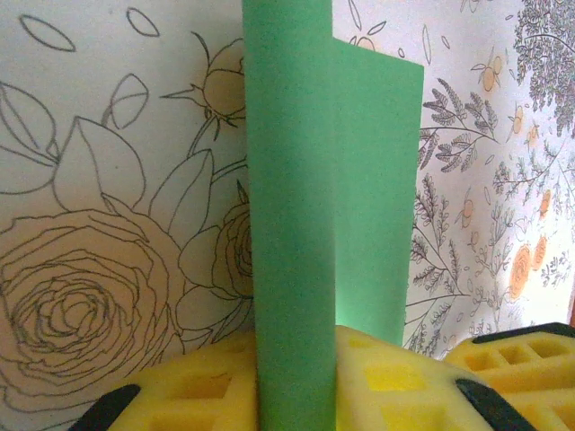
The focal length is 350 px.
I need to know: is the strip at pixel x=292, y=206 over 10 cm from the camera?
no

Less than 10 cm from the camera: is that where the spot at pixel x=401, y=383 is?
yes

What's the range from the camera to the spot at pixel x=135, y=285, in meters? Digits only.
0.070

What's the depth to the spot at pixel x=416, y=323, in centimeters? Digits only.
15.1

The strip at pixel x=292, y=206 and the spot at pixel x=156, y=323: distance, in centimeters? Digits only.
4.1

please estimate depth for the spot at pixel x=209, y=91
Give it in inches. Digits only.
2.9

